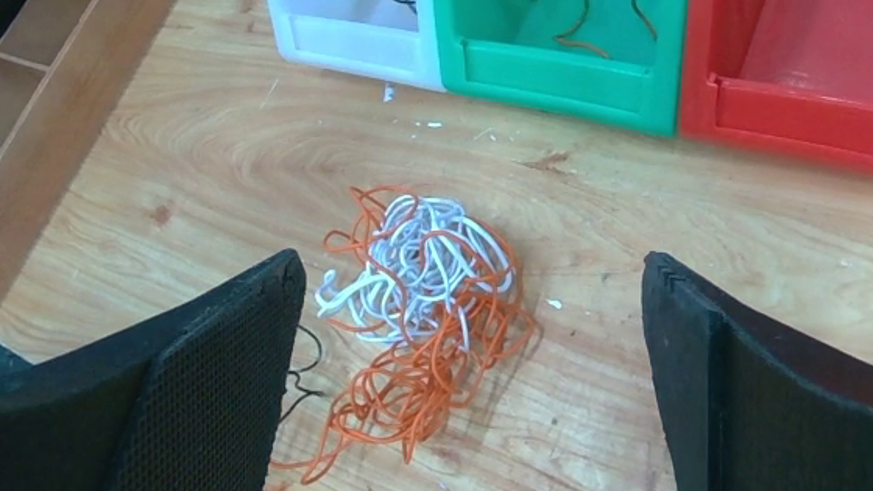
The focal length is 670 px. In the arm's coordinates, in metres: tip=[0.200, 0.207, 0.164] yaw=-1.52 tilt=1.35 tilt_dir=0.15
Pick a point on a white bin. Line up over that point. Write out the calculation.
White bin: pixel (343, 31)
Spot straight below the gripper: (631, 386)
Offset right in the picture ~ -0.130 m
Offset up in the picture ~ 0.186 m
Picture right, in the arm's axes = (cos(yaw), sin(yaw)) = (cos(-1.52), sin(-1.52)) = (0.051, -0.999)
Picture up, in the arm's axes = (-sin(yaw), cos(yaw)) = (0.999, 0.051)
Move = offset right * picture right + offset up * picture up = -0.130 * (0.051, -0.999) + 0.186 * (0.999, 0.051) = (0.179, 0.139) m
Goal = tip + move = (0.200, 0.207) + (0.179, 0.139) = (0.379, 0.346) m
Distance to move = sqrt(0.179**2 + 0.139**2) = 0.227 m
Lined up before moving (within 0.02 m)? 0.227 >= 0.02, so no
